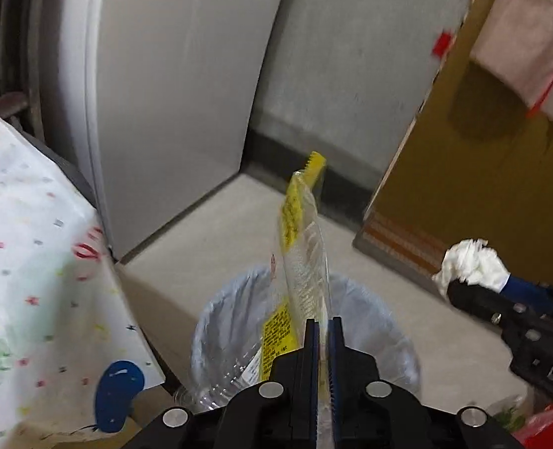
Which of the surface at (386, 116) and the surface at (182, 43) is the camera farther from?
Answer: the surface at (386, 116)
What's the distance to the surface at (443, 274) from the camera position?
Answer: about 0.155 m
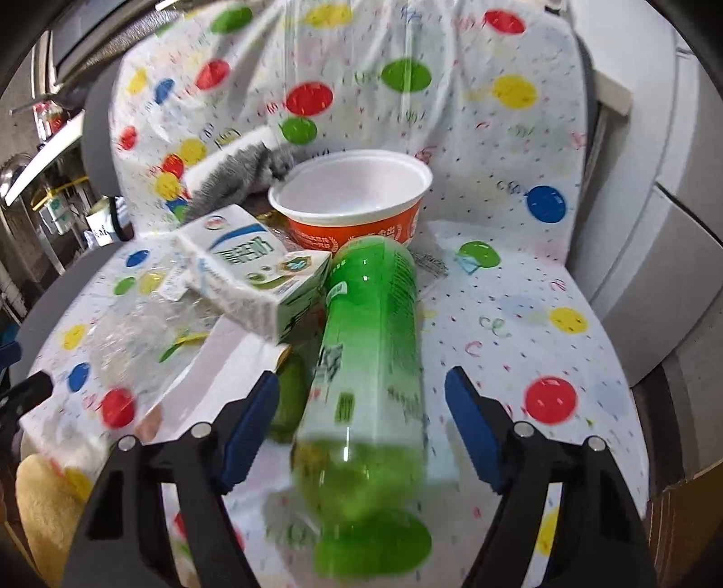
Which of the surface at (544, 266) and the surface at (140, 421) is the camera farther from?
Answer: the surface at (544, 266)
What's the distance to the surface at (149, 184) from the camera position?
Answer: about 0.296 m
